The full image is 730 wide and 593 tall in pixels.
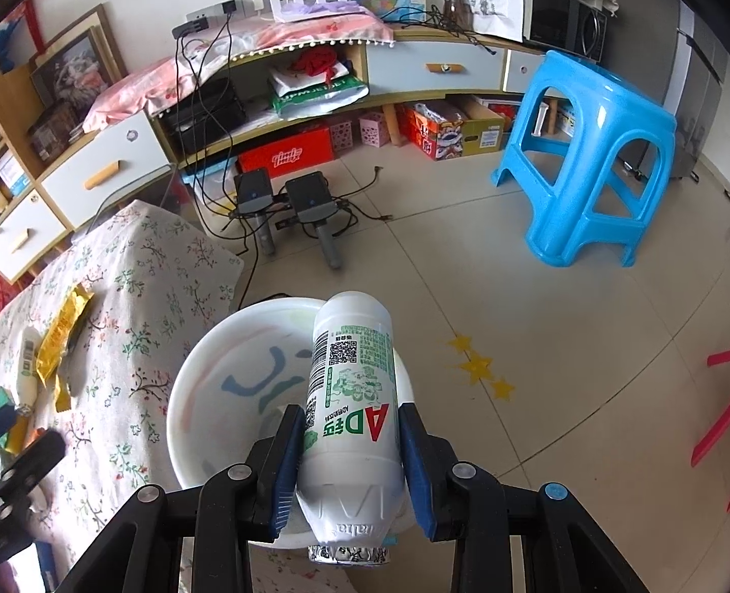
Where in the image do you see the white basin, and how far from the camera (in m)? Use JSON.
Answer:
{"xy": [187, 408], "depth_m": 0.213}

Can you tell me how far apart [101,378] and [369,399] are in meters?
0.271

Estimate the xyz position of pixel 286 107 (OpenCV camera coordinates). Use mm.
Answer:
(-189, -487, 677)

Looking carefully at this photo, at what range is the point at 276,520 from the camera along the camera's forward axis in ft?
0.204

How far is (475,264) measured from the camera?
67.0cm

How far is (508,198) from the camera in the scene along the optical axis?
804 mm

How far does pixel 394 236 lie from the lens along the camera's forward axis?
726 mm

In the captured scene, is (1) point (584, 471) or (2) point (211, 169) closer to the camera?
(1) point (584, 471)

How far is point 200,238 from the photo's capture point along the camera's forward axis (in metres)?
0.449

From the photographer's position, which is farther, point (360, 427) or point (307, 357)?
point (307, 357)

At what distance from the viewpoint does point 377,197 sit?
815 millimetres

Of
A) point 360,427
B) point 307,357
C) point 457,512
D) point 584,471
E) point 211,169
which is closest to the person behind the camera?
point 457,512

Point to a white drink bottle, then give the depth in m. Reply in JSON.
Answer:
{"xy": [350, 413], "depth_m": 0.098}

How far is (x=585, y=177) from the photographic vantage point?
1.626ft

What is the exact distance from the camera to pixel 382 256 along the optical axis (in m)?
0.693

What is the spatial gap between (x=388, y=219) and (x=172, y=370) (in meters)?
0.621

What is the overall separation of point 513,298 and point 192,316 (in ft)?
1.956

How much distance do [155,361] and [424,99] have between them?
3.110 ft

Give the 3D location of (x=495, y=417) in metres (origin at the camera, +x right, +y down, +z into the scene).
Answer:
(0.229, 0.202, 0.479)
